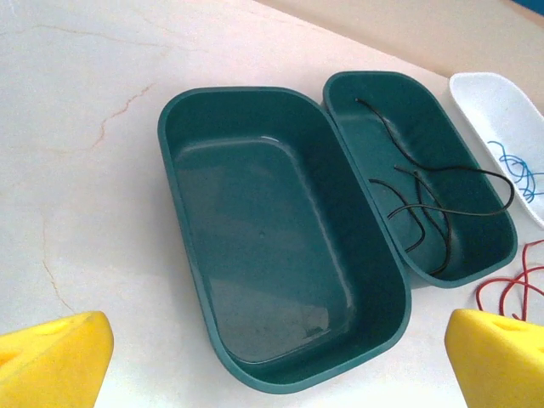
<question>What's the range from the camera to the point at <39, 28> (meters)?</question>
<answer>roughly 0.336 m</answer>
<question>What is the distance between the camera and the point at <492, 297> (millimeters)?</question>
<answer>roughly 376 mm</answer>
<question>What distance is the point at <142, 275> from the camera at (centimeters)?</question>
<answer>roughly 26.4 cm</answer>
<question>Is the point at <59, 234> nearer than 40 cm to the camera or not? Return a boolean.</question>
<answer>true</answer>
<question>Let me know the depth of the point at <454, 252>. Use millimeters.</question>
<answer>roughly 380 mm</answer>
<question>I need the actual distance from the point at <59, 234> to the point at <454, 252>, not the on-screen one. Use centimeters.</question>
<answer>roughly 39.4 cm</answer>
